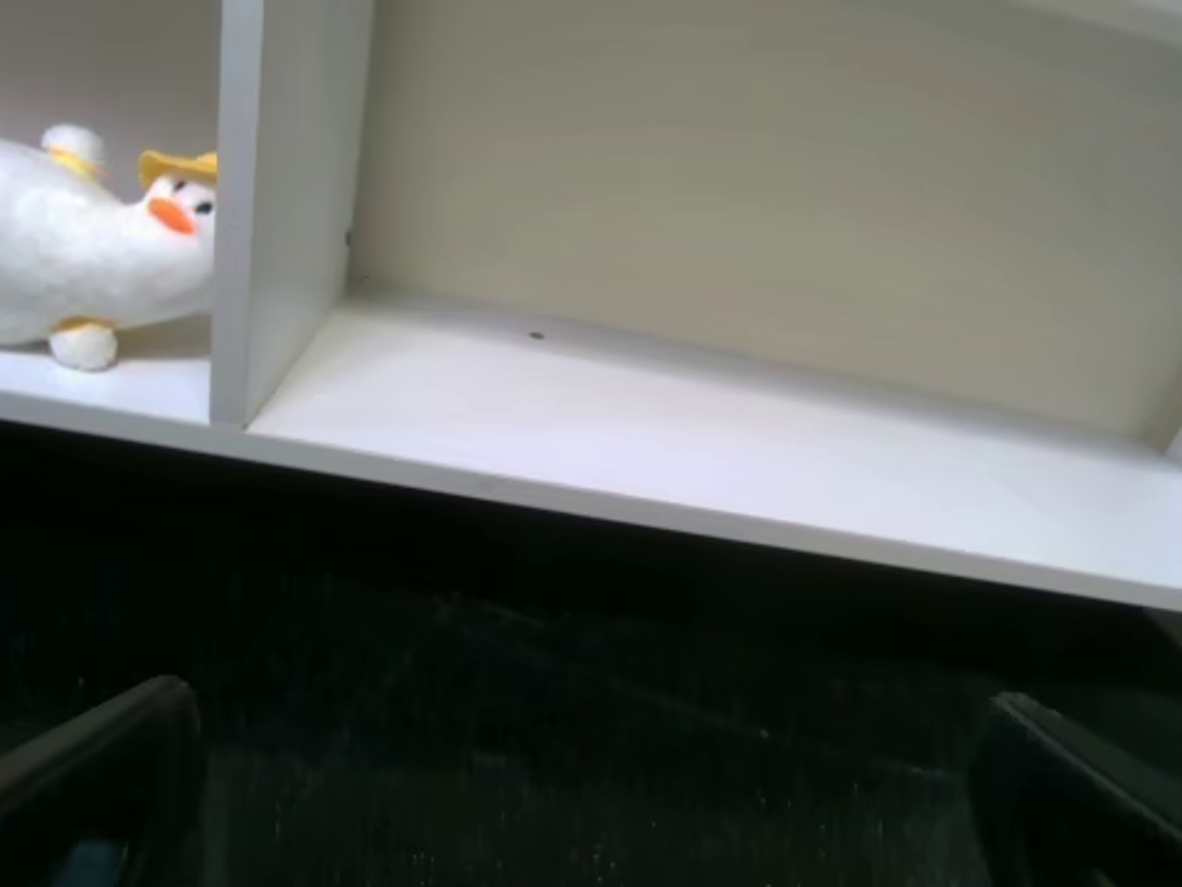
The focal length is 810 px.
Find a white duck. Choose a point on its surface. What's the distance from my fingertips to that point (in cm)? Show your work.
Where the fingertips would meet: pixel (589, 699), depth ≈ 9.9 cm
White duck: pixel (40, 262), depth ≈ 28.2 cm
Forward = object depth − fingertip depth = 28.2 − 9.9 = 18.3 cm
Right of the fingertips ≈ -19.3 cm
Down from the fingertips ≈ -9.7 cm
Distance = √(forward² + right² + down²) = √(18.3² + (-19.3)² + (-9.7)²) = 28.3 cm
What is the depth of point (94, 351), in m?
0.303
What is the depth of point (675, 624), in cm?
39.8
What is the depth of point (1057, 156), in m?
0.460
